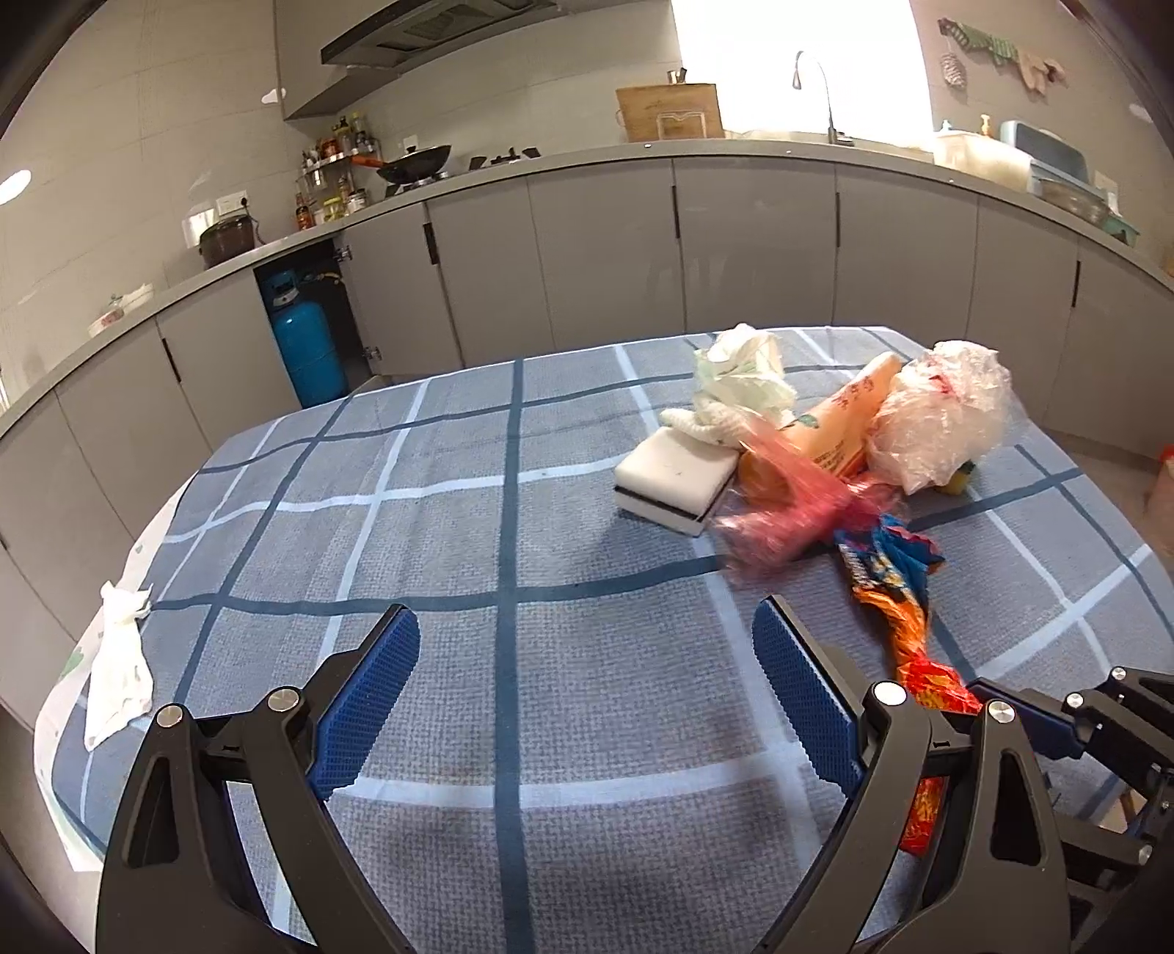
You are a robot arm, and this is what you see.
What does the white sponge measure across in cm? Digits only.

5.8

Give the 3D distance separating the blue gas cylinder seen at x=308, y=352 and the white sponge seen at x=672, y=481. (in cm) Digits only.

174.7

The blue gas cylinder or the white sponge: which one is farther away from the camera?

blue gas cylinder

